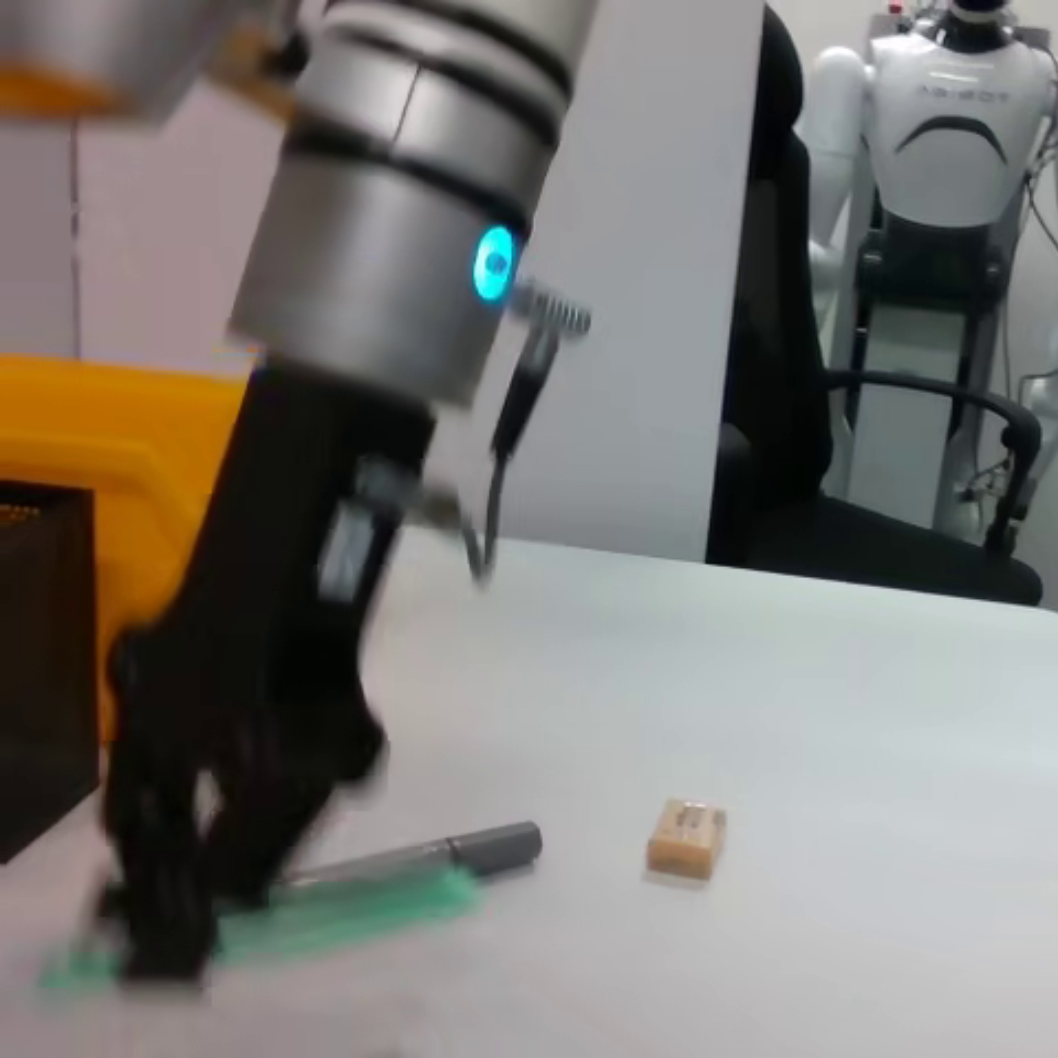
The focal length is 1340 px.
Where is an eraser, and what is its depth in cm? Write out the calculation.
Location: (688, 838)
Opposite edges: (655, 832), (722, 846)
Size in the image = √((722 - 655)² + (846 - 832)²) = 68 px
Real size ≈ 2.3 cm
Distance = focal length · real size / size in the image = 1340 · 2.3 / 68 = 45.3 cm
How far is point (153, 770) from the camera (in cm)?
31.3
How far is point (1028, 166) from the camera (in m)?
2.281
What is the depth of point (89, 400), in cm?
59.5
